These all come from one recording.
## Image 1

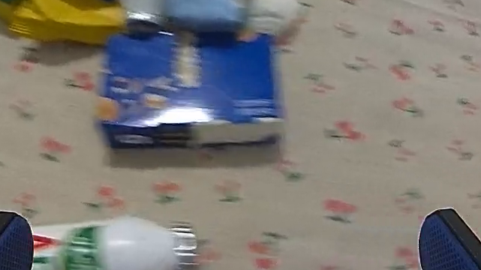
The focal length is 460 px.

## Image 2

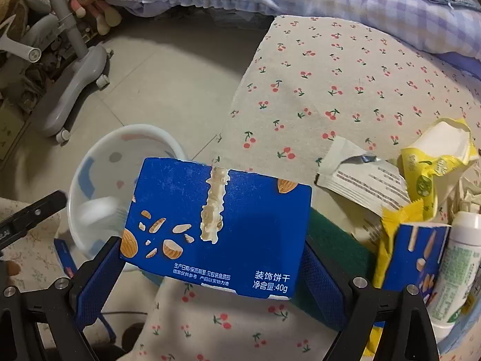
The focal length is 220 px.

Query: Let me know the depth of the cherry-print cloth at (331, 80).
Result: about 198 mm
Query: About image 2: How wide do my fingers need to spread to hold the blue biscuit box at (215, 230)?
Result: about 54 mm
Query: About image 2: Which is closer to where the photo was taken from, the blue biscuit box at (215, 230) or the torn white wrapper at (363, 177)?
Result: the blue biscuit box
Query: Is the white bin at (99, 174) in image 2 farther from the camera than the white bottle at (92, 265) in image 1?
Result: yep
